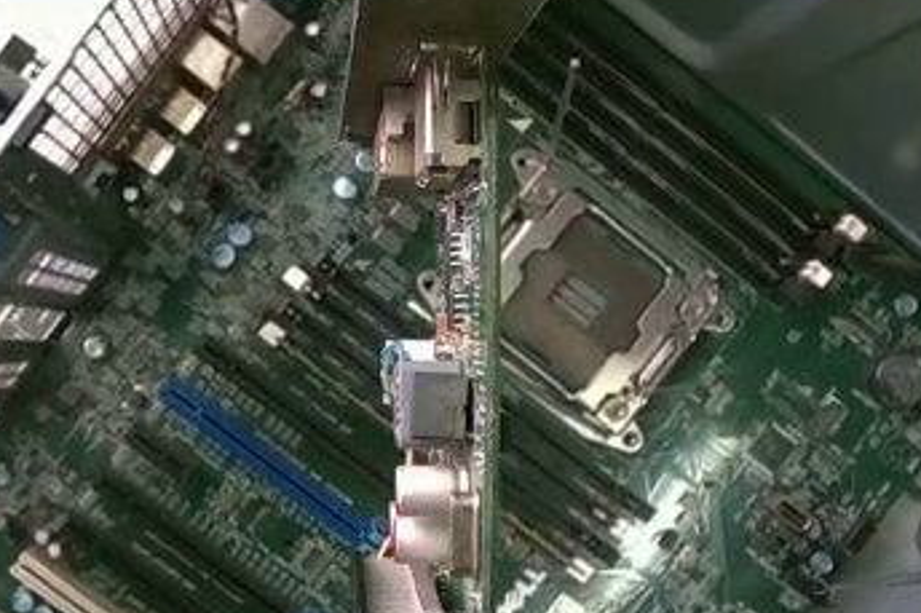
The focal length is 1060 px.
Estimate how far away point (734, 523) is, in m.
0.390
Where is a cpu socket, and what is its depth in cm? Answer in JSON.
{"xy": [598, 314], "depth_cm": 38.3}
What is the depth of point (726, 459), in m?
0.389
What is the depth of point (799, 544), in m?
0.391
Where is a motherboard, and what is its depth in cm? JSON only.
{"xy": [721, 402], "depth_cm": 38.8}
